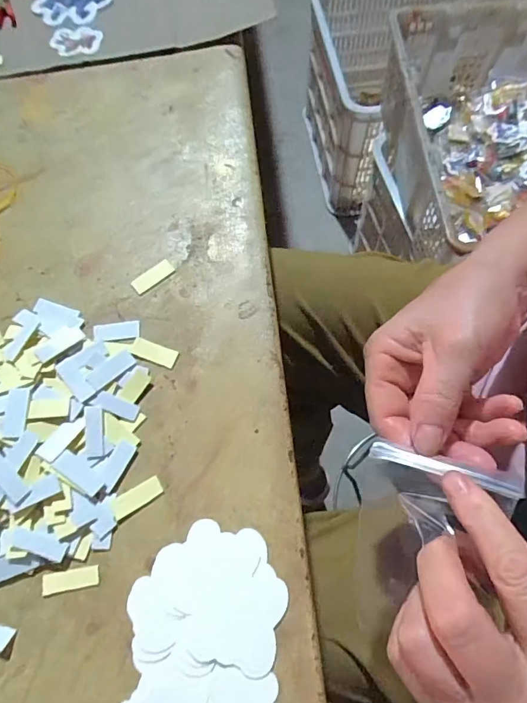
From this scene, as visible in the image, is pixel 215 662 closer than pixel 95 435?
Yes

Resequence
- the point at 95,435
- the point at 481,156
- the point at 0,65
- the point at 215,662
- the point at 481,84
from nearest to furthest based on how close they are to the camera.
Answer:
the point at 215,662, the point at 95,435, the point at 0,65, the point at 481,156, the point at 481,84

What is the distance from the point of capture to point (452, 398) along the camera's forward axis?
217 millimetres

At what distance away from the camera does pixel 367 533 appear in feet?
1.146

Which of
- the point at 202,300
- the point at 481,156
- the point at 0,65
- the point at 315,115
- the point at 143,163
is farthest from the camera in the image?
the point at 315,115

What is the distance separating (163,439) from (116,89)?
27.3 centimetres

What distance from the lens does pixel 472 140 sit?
0.837m

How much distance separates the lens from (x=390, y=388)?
0.242 metres

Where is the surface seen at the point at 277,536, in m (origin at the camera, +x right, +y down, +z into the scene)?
(0.007, 0.097, 0.228)

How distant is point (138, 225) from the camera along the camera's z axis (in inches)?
12.06

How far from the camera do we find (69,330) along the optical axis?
271 mm

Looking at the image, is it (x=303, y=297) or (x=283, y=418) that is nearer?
(x=283, y=418)

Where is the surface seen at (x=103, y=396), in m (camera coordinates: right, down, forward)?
(-0.090, 0.026, 0.254)

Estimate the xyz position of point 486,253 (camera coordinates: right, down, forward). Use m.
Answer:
(0.122, -0.053, 0.245)

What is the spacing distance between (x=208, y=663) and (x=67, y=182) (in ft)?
1.019

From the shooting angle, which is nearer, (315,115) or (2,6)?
(2,6)

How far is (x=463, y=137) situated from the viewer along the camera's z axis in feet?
2.772

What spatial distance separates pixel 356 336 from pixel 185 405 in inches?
8.14

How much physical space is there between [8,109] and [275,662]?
406 mm

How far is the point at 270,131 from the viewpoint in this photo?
129.0cm

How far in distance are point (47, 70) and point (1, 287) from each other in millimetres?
189

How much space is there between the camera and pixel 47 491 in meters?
0.227

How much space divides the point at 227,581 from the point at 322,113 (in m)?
1.230
